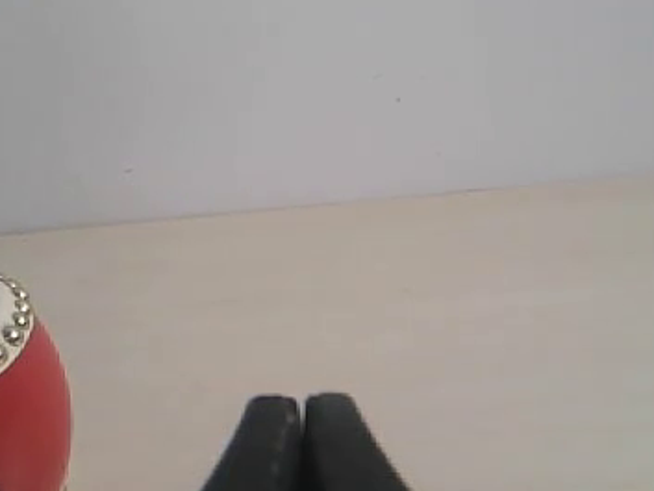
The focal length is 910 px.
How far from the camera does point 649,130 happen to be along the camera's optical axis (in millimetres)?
702

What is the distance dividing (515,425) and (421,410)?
47mm

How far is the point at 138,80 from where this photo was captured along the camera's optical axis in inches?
25.84

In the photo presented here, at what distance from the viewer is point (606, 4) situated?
0.651 meters

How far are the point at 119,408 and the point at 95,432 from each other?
2.1cm

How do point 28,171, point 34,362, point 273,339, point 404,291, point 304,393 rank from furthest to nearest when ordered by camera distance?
1. point 28,171
2. point 404,291
3. point 273,339
4. point 304,393
5. point 34,362

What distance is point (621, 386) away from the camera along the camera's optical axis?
1.584 ft

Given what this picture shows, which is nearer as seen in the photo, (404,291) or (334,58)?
(404,291)

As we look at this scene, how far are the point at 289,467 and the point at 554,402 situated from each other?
0.399 m

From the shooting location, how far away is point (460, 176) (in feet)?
2.333

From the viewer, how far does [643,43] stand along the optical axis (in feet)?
2.192

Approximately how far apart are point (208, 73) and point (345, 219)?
0.487 feet

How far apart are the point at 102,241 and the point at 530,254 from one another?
0.310 meters

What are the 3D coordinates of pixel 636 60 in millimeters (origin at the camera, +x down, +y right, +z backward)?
(-136, 226, -674)

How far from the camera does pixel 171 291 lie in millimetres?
601

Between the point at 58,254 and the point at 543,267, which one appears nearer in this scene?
the point at 543,267

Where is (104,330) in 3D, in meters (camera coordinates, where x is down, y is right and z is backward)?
(0.053, -0.138, -0.564)

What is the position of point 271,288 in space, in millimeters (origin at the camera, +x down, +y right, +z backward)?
(28, -36, -597)

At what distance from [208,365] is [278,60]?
0.806 feet

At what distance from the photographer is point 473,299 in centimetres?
56.9

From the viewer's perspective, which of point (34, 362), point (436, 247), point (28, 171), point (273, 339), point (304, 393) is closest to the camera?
point (34, 362)

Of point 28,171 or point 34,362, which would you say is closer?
point 34,362

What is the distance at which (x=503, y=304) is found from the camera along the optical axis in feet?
1.838
